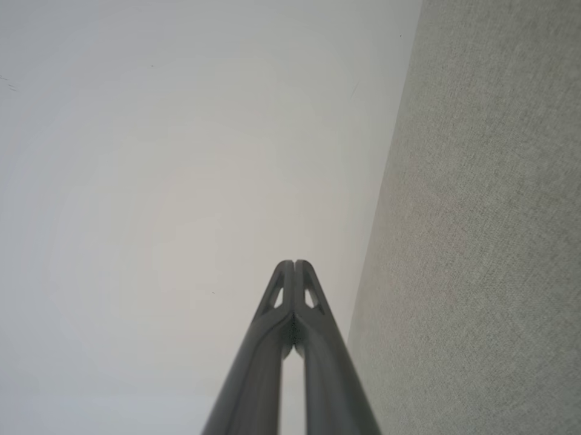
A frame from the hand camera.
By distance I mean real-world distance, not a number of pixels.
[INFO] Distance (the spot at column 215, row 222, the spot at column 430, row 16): 0.489 m
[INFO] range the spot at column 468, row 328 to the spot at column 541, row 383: 0.055 m
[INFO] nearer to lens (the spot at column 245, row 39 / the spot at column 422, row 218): the spot at column 422, row 218
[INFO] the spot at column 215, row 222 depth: 0.615 m
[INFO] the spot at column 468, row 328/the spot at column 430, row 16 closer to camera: the spot at column 468, row 328
